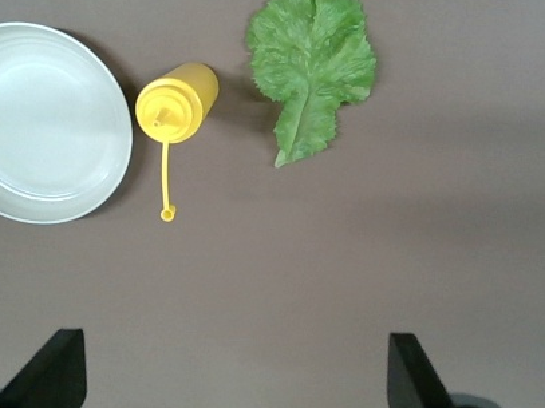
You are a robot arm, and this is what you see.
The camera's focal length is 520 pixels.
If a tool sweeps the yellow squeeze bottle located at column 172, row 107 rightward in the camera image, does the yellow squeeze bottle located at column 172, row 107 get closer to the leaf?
yes
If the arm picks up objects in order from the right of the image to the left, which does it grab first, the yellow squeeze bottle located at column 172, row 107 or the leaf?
the leaf
